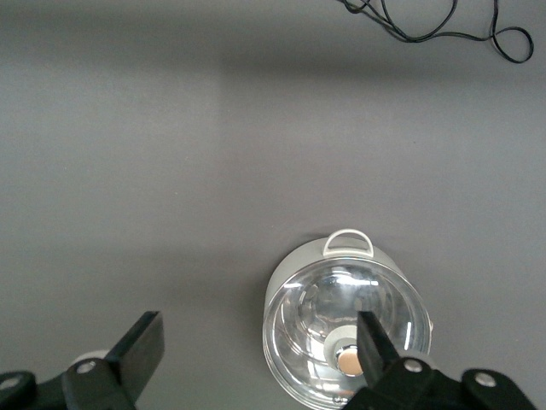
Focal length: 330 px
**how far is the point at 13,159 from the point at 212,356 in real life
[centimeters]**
51.2

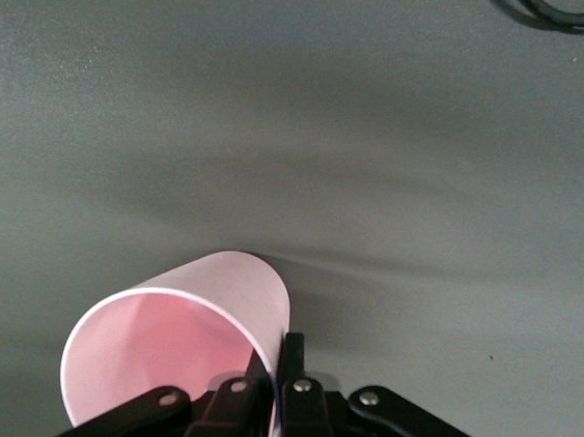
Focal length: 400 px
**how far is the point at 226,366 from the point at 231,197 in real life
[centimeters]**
8.5

